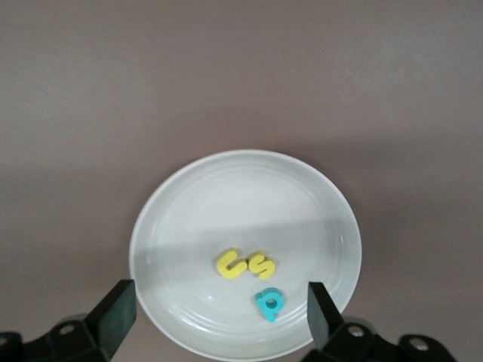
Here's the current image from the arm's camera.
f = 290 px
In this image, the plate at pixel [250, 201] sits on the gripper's right.
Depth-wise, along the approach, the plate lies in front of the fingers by 4 in.
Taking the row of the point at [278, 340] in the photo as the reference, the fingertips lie above it.
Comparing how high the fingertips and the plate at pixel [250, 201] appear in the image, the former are lower.
